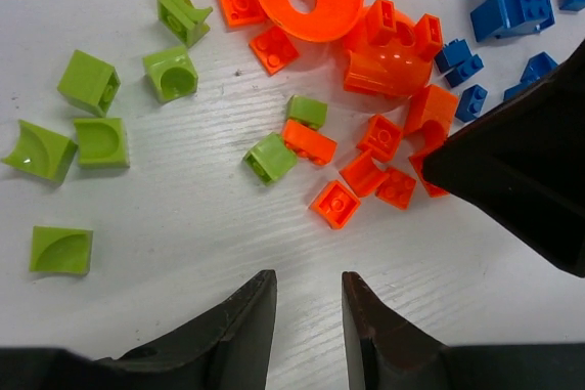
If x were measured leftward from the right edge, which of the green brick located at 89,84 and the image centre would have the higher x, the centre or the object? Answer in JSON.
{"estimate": "the object"}
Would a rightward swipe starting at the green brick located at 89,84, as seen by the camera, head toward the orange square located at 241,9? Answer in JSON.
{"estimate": "yes"}
